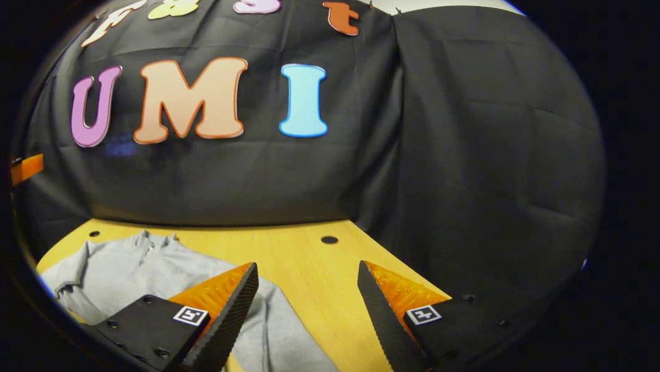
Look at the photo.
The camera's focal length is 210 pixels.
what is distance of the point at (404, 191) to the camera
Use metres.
0.821 m
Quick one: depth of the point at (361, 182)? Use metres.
0.758 m
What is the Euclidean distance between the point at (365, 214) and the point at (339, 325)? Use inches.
21.8 in
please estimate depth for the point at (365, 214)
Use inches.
31.0 in
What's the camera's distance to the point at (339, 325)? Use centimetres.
26.7 cm
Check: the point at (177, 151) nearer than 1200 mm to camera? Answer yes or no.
Yes
